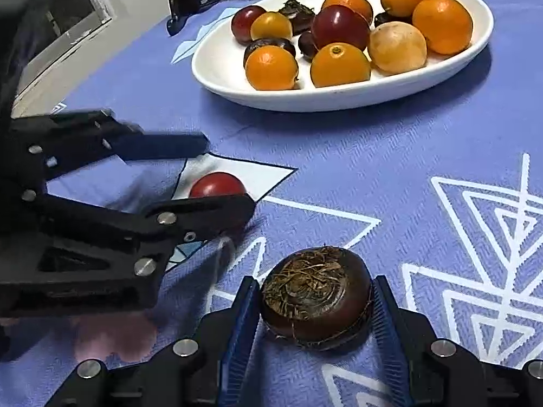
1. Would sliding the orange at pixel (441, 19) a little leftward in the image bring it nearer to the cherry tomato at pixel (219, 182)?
yes
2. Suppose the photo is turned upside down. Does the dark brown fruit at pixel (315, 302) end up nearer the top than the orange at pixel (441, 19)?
yes
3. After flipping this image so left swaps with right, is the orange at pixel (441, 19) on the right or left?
left
